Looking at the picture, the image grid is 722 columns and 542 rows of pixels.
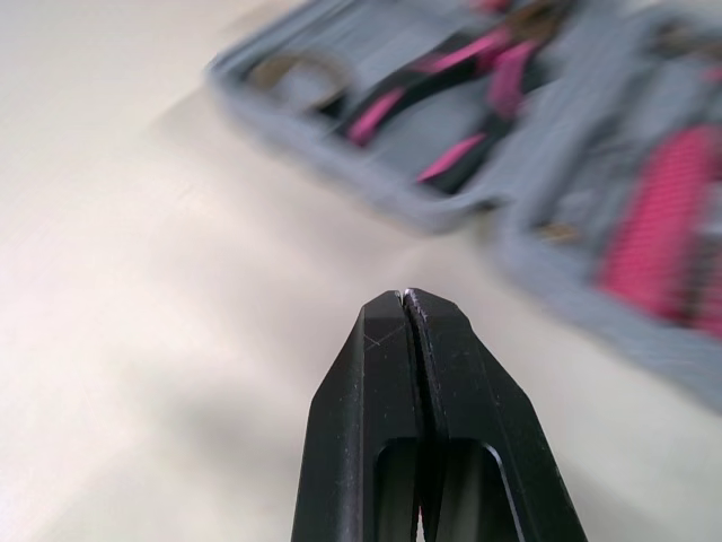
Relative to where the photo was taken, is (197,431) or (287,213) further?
(287,213)

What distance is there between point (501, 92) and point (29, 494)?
221 millimetres

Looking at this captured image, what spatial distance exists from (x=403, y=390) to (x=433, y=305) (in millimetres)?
24

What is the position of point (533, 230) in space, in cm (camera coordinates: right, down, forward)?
(6.4, -1.5, 16.7)

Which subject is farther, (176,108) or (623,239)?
(176,108)

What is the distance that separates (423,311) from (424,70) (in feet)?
0.515

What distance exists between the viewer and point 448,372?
6.6 centimetres

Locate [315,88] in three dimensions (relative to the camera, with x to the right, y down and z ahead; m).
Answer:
(-0.021, -0.080, 0.197)

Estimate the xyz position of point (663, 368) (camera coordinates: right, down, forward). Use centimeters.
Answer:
(9.4, 3.1, 13.8)

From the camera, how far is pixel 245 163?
0.599 ft

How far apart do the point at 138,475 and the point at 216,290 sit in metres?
0.060

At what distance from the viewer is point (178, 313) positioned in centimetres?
14.8

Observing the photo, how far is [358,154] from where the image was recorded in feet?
0.578

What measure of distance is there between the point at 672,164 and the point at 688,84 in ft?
0.239

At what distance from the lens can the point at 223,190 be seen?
6.88 inches

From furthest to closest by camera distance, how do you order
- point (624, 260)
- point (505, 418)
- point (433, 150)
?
point (433, 150)
point (624, 260)
point (505, 418)

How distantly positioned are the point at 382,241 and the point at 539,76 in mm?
116

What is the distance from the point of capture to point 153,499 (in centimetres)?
11.8

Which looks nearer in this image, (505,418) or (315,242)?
(505,418)

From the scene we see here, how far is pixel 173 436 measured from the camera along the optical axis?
0.417 feet

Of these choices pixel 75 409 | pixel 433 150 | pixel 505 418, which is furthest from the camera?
pixel 433 150

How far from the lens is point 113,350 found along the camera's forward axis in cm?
13.9

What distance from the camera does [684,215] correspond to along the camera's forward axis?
169 mm
